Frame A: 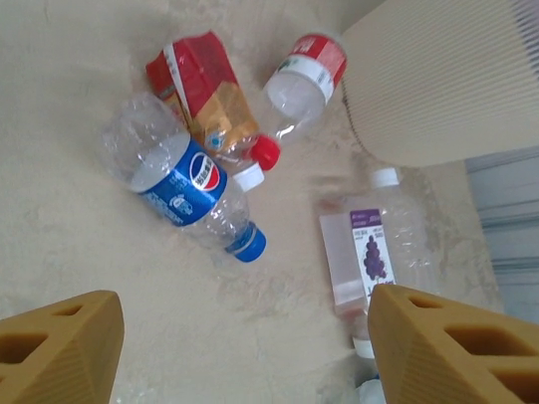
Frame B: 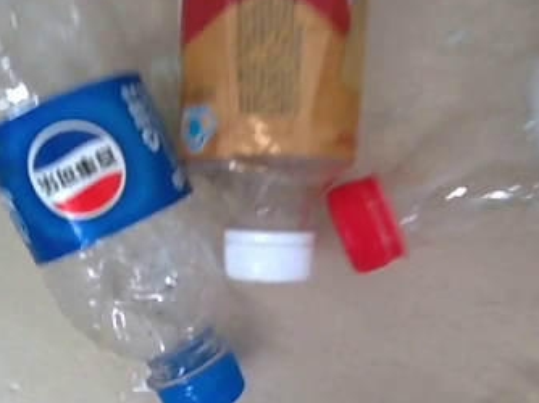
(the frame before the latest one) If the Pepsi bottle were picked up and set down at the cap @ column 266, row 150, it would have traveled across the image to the right.
